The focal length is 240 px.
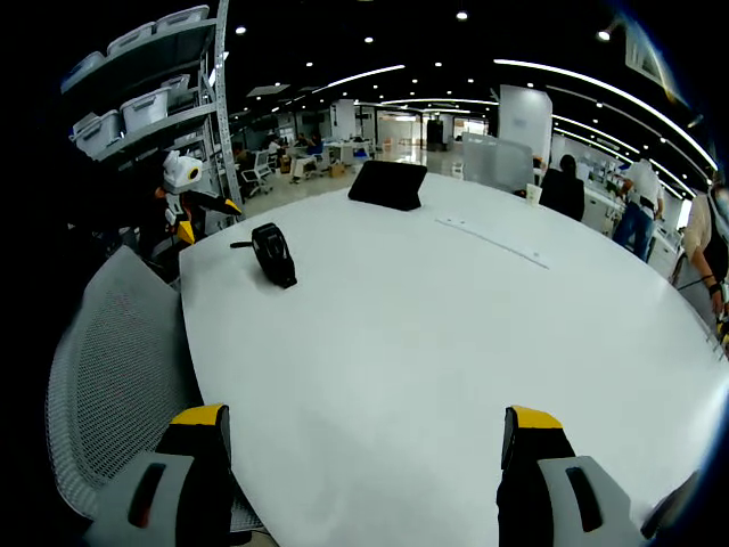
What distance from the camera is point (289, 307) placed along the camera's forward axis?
1.010 ft

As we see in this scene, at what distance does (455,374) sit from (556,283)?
26.6cm

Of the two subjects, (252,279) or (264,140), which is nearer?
(252,279)

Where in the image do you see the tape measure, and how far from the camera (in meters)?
(272,252), 0.357 meters

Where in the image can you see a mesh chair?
(108, 377)

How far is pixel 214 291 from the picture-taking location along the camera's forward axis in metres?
0.35

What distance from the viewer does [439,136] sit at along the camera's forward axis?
4.55 metres

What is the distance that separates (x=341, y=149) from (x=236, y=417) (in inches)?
183.00

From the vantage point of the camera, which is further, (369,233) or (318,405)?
(369,233)

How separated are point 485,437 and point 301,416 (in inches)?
6.53

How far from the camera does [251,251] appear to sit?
467 millimetres

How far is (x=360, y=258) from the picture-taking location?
1.283ft

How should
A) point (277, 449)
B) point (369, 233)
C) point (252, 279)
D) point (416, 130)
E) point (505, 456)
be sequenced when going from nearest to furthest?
point (505, 456)
point (277, 449)
point (252, 279)
point (369, 233)
point (416, 130)

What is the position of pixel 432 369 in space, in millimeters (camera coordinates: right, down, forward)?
(65, 81, 225)

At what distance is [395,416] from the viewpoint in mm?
190

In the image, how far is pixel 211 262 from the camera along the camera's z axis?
0.45m

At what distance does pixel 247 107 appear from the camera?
398.5cm

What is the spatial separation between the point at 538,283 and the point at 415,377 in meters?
0.27

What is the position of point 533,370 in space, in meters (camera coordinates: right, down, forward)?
(0.181, 0.089, 0.206)
